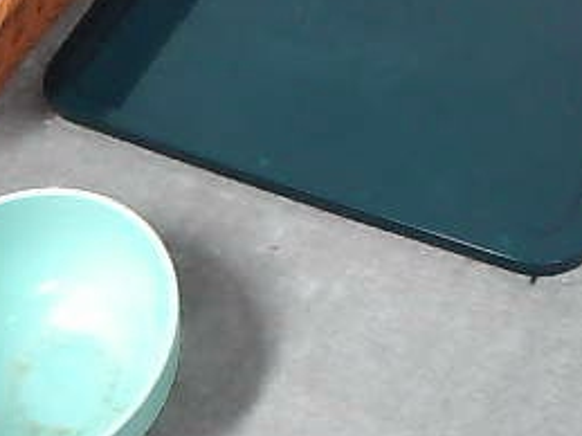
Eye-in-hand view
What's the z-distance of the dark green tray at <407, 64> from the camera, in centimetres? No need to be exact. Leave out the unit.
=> 46
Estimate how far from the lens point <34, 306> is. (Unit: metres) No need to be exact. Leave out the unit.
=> 0.41
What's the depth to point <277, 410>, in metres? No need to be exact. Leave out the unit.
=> 0.38
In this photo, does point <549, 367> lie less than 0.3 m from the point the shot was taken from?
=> no
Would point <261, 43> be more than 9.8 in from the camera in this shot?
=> yes
